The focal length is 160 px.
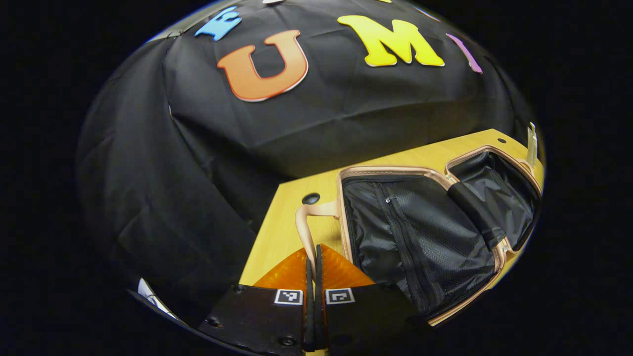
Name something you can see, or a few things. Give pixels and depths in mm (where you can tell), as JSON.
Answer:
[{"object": "wooden table", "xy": [287, 222], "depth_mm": 356}, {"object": "suitcase", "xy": [420, 232]}, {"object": "white tube", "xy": [531, 141]}]

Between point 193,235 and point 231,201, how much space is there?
0.727 feet

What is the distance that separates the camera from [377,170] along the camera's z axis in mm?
270

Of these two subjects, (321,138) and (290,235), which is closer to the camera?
(290,235)

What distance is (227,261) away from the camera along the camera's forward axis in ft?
1.543

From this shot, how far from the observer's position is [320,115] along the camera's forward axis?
42.6 centimetres

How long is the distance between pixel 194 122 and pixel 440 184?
2.374 feet

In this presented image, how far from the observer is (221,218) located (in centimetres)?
48.5

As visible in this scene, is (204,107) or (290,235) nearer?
(290,235)

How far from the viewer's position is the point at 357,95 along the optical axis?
1.263ft

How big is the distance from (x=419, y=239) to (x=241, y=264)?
0.644 meters

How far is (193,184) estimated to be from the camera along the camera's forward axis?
1.363ft

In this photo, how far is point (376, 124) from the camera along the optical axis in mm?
428

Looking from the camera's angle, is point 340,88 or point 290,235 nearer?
point 290,235

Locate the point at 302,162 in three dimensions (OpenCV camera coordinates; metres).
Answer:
(-0.043, -0.063, 0.511)

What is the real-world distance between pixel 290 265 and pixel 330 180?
1.264 ft

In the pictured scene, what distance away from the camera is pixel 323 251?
125 millimetres

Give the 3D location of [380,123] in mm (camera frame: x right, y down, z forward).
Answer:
(198, -197, 424)
